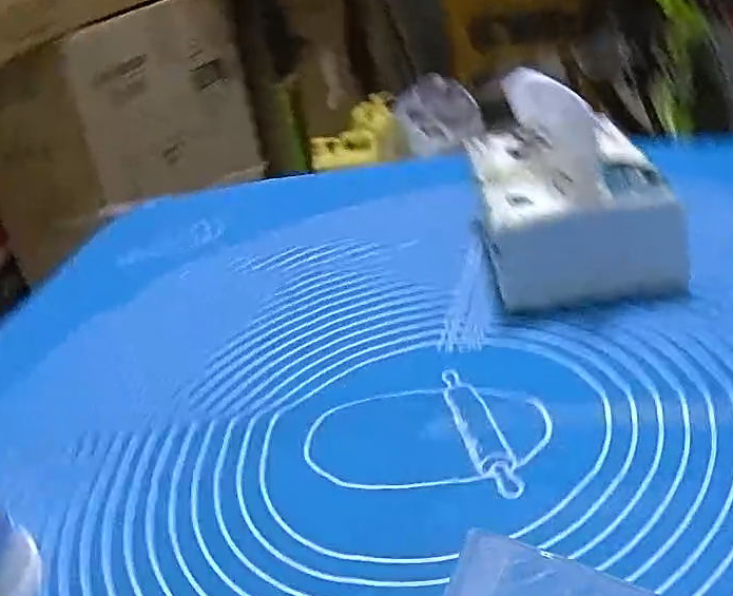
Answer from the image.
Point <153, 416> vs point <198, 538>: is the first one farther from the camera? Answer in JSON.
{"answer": true}
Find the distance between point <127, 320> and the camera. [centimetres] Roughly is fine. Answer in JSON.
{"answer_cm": 47}
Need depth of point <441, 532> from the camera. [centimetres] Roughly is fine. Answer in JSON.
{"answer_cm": 25}
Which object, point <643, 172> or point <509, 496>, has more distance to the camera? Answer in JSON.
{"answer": "point <643, 172>"}
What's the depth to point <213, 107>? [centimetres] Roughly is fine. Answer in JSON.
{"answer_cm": 123}
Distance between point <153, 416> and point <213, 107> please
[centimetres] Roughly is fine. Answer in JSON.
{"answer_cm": 96}
